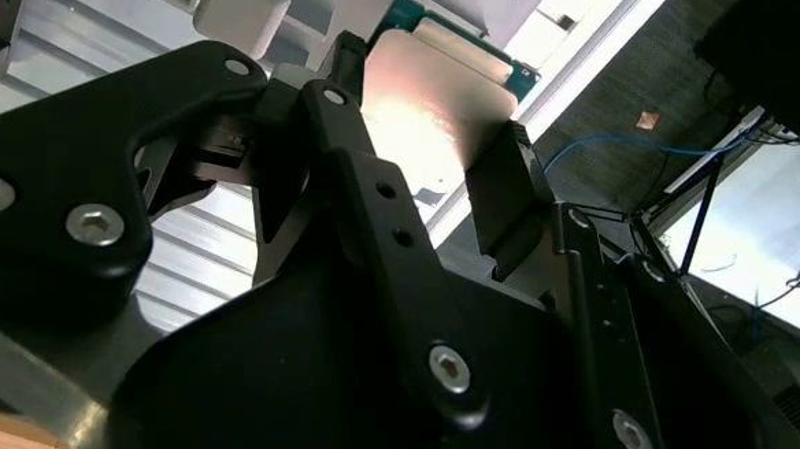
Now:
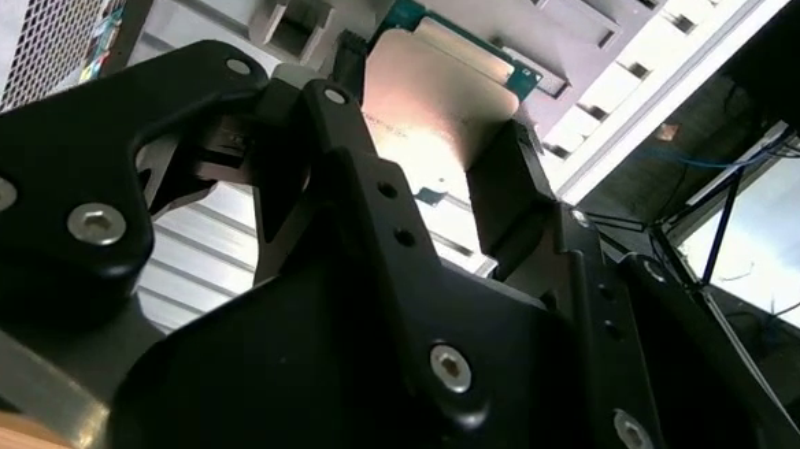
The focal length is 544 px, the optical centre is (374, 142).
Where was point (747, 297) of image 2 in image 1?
[730, 289]
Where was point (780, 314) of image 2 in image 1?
[764, 306]
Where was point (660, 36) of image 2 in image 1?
out of view
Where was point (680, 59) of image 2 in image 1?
[607, 9]
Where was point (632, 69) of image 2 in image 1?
[559, 21]
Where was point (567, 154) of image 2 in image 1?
hidden
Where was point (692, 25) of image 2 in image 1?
out of view
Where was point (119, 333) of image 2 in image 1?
on the gripper
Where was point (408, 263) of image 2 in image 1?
on the gripper
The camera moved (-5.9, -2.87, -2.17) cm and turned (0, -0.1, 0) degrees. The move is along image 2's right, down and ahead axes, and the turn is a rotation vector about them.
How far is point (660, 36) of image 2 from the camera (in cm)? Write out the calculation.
In image 1: out of view, so can't triangulate
Depth ≈ 35.7 cm
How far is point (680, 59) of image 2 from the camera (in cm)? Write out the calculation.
In image 1: (607, 9)
Lens distortion: small
Without the rotation = (607, 9) rotated by (0, 0.1, 0) degrees = (608, 9)
Shift in x = 608 - 680 = -72 px
Pixels from centre = 608 - 374 = 234 px
Depth = (focal length · move right - pixels from centre · move ahead) / shift = (544 · (-5.9) - 234 · (-2.17)) / (-72) = (-3209.6 - (-507.78)) / (-72) = -2701.82 / (-72) = 37.5 cm
